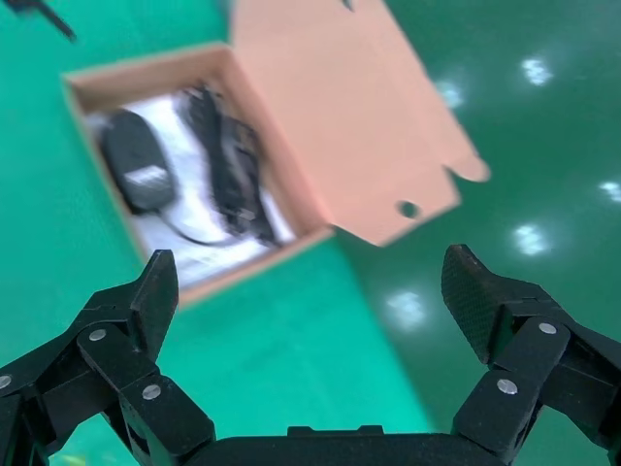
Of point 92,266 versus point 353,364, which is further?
point 353,364

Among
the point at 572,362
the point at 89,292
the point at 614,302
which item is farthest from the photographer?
the point at 614,302

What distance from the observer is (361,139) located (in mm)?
486

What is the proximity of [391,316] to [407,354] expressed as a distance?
4.6cm

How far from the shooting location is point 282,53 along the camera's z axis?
0.480 metres

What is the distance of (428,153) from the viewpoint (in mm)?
514

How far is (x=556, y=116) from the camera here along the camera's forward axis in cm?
65.1

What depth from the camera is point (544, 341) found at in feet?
0.318

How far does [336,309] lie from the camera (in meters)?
0.480

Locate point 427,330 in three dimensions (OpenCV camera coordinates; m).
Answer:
(0.141, 0.118, 0.522)

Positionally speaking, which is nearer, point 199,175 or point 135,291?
point 135,291

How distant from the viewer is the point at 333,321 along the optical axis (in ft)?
1.553

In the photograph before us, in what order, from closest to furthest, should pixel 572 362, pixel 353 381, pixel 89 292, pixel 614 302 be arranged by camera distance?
pixel 572 362
pixel 89 292
pixel 353 381
pixel 614 302

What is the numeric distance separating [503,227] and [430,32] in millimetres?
286

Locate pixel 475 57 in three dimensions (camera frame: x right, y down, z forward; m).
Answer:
(0.230, -0.245, 0.609)

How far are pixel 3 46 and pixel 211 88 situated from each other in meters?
0.217

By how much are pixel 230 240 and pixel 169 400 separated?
0.378m

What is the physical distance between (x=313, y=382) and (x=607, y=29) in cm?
70.7

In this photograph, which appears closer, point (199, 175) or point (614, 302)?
point (199, 175)

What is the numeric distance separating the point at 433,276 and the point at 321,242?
0.524 ft

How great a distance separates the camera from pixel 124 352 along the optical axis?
0.296 feet

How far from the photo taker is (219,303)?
16.79 inches

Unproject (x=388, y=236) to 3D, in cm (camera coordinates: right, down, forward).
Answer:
(8.2, 0.4, 45.9)
